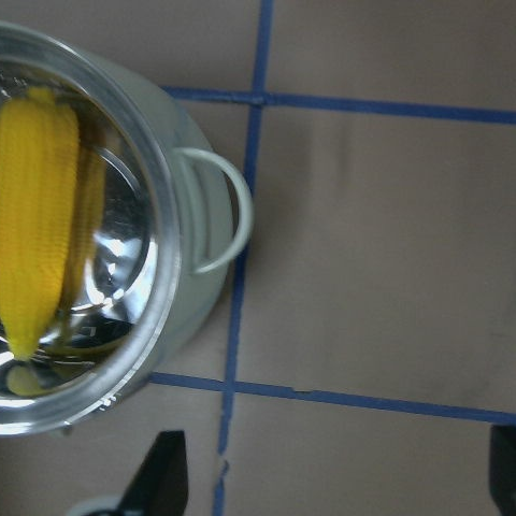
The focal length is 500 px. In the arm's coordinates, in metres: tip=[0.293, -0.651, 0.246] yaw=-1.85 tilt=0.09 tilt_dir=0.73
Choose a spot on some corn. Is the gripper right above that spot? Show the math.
Corn: pixel (36, 131)
Spot straight below the gripper: (338, 312)
Offset right in the image ≈ -0.183 m
Offset up in the image ≈ 0.133 m
Image right, in the arm's axes = (cos(yaw), sin(yaw)) = (cos(-1.85), sin(-1.85)) = (-0.276, -0.961)
Image up, in the arm's axes = (-sin(yaw), cos(yaw)) = (0.961, -0.276)
Move = offset right * image right + offset up * image up = -0.183 * (-0.276, -0.961) + 0.133 * (0.961, -0.276) = (0.178, 0.139) m
New position = tip + move = (0.293, -0.651) + (0.178, 0.139) = (0.471, -0.512) m
Distance to move = sqrt(0.178^2 + 0.139^2) = 0.226 m
Lined up (within 0.02 m)? 0.226 >= 0.02, so no
